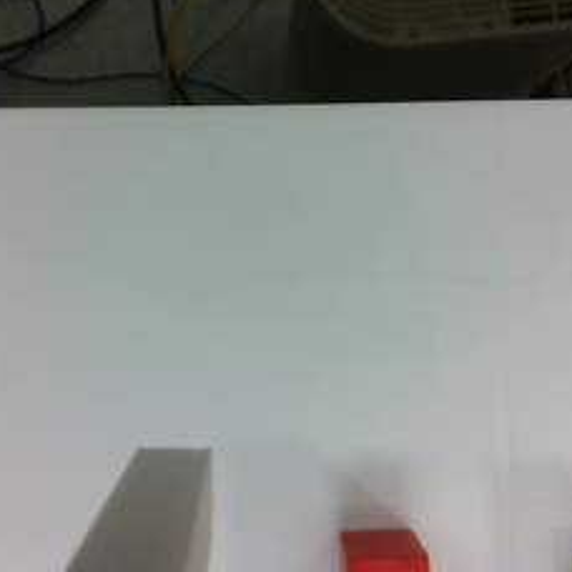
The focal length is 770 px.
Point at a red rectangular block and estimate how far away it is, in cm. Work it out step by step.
Position in the image: (385, 550)
Edge pixels: (342, 550), (425, 550)
Apparent span = 425 - 342 = 83 px
Actual span ~ 2.9 cm
Depth = focal length * actual span / apparent span = 770 * 2.9 / 83 = 26.9 cm
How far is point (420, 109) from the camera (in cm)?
29.2
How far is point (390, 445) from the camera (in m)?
0.293
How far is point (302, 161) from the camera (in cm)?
29.2
